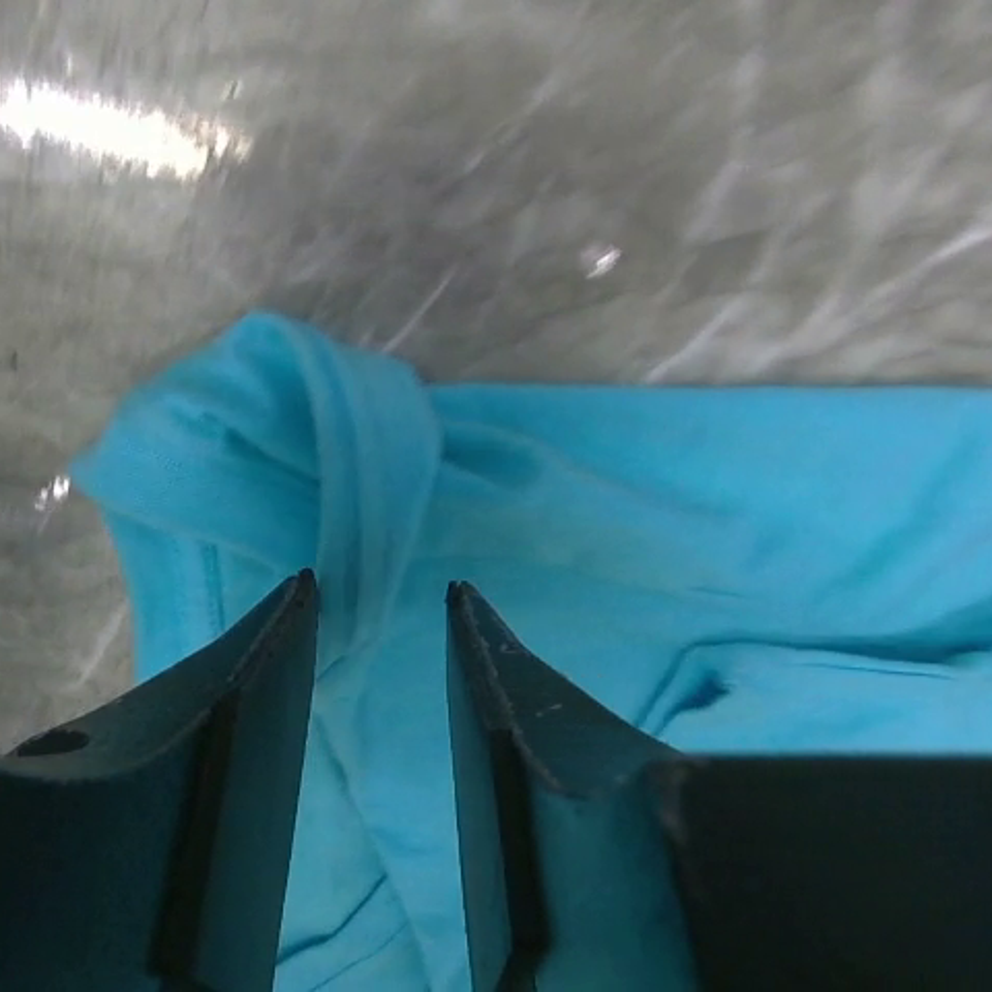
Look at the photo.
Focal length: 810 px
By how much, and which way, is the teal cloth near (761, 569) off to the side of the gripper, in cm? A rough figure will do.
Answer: 9 cm right
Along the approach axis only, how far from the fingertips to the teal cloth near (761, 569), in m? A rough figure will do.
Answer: 0.04 m
